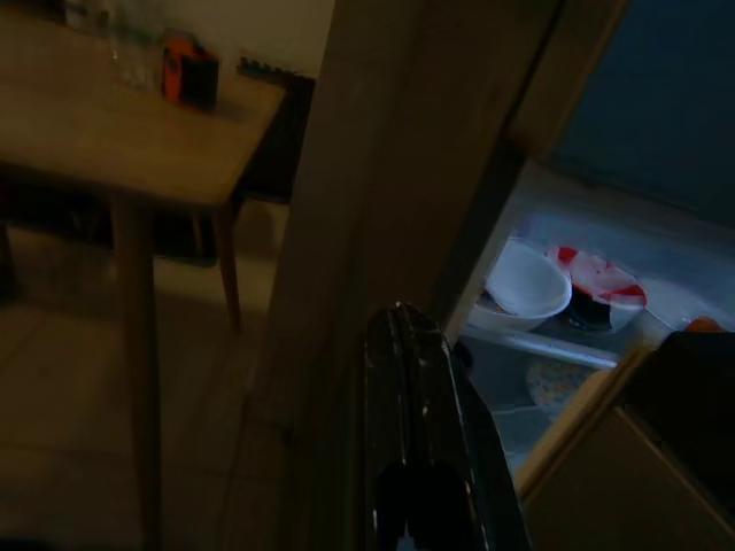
Input: farther from camera: the spot at x=141, y=382 or the spot at x=564, y=296?
Output: spot at x=141, y=382
Input: Which of the two, the spot at x=642, y=177 or the spot at x=28, y=515, is further from the camera?
Output: spot at x=28, y=515
Input: Range to the spot at x=538, y=47 in m?
Output: 0.25
